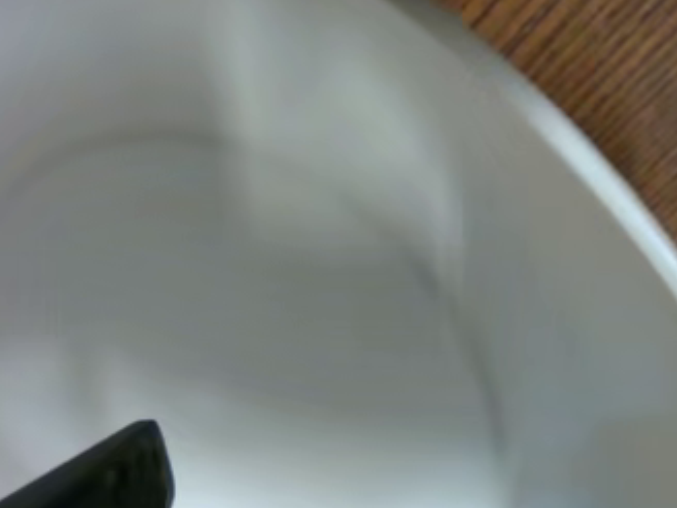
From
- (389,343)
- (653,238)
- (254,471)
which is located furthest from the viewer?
(254,471)

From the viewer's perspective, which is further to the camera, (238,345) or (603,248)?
(238,345)

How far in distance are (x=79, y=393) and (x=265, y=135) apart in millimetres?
70

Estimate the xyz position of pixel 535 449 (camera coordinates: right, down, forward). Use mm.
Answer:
(33, 33, 111)

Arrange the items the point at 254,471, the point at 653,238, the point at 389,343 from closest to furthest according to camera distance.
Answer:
1. the point at 653,238
2. the point at 389,343
3. the point at 254,471

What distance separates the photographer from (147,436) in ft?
0.328

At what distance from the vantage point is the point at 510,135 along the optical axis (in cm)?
9.2

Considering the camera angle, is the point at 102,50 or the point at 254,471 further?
the point at 254,471

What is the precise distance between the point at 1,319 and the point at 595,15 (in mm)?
122

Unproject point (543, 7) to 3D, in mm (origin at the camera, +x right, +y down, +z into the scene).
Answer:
(29, -35, 89)

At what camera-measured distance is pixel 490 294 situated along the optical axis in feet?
0.338

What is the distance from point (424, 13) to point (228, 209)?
0.147ft

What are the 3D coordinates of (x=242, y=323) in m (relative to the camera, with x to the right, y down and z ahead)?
(-0.016, 0.012, 0.122)

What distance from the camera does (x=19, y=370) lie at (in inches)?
5.73

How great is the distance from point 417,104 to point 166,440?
85 millimetres

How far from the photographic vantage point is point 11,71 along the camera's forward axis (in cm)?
11.7

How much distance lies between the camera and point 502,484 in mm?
117

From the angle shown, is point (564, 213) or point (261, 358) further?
point (261, 358)

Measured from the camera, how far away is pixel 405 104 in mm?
96

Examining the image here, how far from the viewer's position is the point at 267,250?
0.375 feet

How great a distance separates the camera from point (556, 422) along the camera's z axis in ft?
0.352

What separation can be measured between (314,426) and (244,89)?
6.1 cm

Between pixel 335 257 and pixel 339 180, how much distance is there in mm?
13
